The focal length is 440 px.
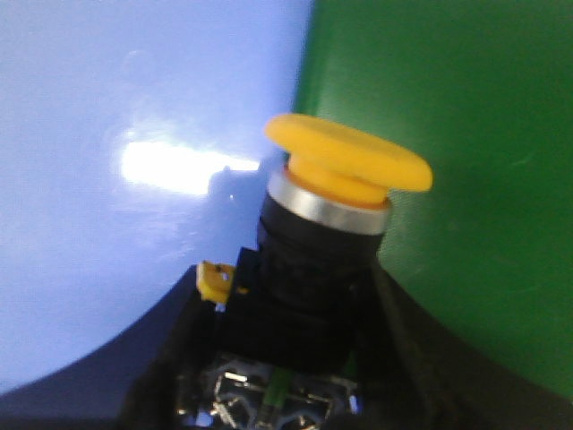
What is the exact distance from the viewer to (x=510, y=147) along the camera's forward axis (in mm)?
158

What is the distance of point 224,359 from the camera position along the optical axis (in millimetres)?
103

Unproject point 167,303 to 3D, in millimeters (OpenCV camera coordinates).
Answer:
(-26, 24, 97)

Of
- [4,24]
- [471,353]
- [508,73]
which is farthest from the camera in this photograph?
[4,24]

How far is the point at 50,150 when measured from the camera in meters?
0.215

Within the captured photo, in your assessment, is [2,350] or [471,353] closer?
[471,353]

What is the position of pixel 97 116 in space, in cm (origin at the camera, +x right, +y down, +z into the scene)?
(-9.3, -3.8, 21.6)

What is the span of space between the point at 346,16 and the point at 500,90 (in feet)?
0.199

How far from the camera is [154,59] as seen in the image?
217mm

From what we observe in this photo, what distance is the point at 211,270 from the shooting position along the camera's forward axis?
0.107m

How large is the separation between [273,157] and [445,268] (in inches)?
3.93

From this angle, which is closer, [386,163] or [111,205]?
[386,163]

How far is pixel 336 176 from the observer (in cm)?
10.2

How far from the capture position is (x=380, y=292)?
3.96 inches

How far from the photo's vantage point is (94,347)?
0.217 m

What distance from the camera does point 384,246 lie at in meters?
0.156

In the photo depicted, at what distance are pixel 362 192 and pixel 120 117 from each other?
15.6cm

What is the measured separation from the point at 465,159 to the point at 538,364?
3.10 inches

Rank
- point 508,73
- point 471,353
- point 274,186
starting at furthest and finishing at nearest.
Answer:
point 508,73 > point 274,186 > point 471,353

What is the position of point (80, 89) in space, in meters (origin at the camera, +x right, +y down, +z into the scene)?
(-0.101, -0.052, 0.215)

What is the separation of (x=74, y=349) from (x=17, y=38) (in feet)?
0.503

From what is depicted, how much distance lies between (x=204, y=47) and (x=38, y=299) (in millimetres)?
147

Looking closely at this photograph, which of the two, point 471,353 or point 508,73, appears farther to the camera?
point 508,73
